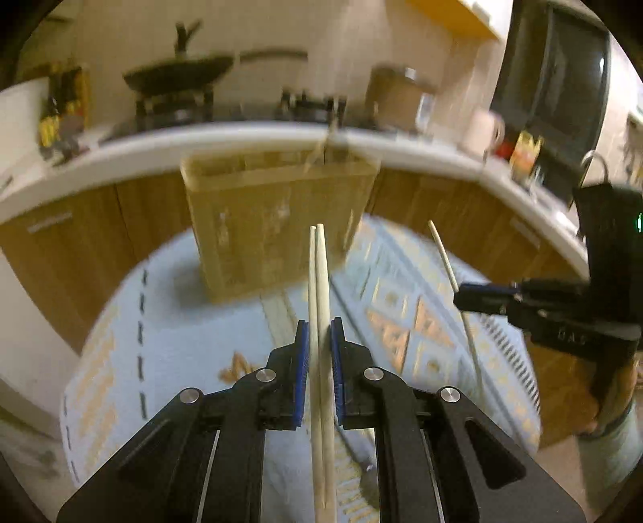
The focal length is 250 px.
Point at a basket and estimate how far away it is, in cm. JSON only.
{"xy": [255, 204], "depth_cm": 17.8}
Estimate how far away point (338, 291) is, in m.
0.279
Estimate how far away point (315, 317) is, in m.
0.127
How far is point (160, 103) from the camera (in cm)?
41.9
